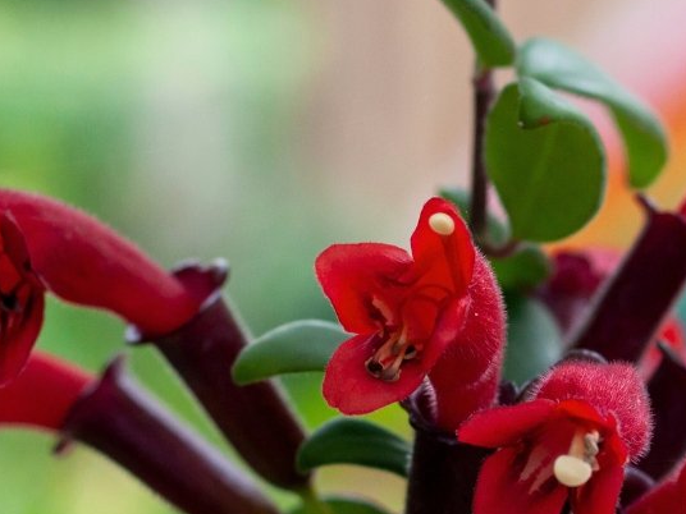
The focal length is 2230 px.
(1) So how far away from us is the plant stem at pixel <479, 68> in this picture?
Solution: That's 188 millimetres.
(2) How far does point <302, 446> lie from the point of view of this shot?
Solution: It's 185 millimetres away.
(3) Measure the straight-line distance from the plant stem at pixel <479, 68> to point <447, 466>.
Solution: Best guess: 36 millimetres.
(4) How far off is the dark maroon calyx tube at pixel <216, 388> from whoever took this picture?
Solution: The camera is 191 millimetres from the dark maroon calyx tube at pixel <216, 388>.
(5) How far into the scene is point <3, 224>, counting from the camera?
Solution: 181 millimetres, roughly.
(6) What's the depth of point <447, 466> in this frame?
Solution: 173 millimetres, roughly.
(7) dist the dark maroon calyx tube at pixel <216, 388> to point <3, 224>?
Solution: Somewhere around 24 millimetres.
